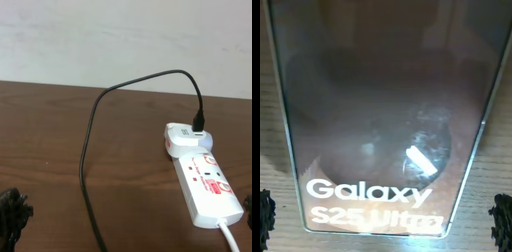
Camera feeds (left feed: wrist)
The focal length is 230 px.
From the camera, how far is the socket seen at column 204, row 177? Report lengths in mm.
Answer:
approx. 316 mm
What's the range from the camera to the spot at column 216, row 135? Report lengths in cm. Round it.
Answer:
approx. 46 cm
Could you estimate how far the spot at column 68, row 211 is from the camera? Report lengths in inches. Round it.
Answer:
approx. 11 in
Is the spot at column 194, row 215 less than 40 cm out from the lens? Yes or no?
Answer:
yes
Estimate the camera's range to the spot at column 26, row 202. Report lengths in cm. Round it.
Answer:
approx. 28 cm
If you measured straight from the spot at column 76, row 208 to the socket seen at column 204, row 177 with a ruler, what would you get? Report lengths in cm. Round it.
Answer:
approx. 18 cm
